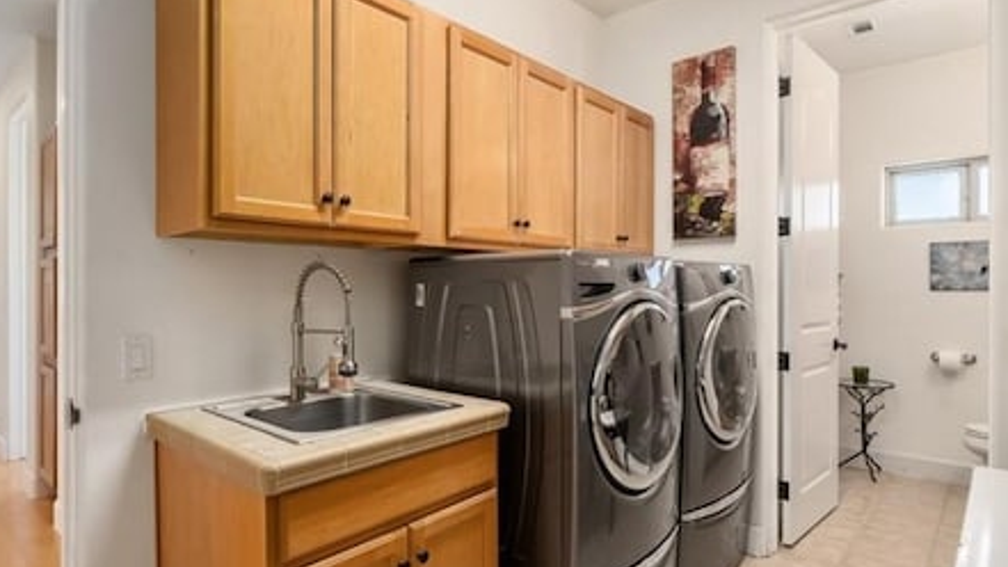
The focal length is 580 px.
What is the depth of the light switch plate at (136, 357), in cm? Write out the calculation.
Edges: (137, 333), (137, 380)
True span ≈ 13.4 cm
Span in the image = 380 - 333 = 47 px
Depth = focal length × true span / span in the image = 580 × 13.4 / 47 = 165.4 cm
